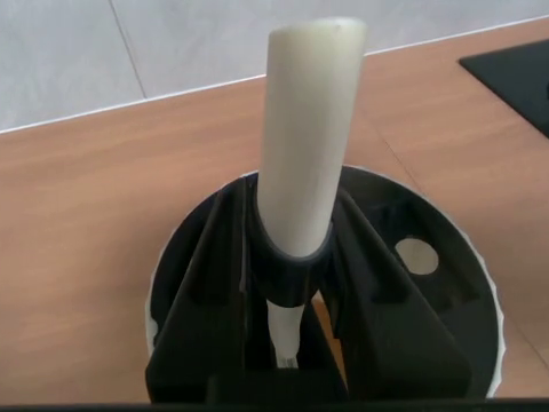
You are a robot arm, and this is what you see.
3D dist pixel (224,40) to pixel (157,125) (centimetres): 18
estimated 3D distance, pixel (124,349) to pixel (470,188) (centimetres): 38
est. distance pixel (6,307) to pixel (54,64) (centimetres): 37
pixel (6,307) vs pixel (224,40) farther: pixel (224,40)
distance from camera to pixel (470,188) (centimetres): 38
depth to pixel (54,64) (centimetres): 54
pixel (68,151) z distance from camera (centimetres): 53
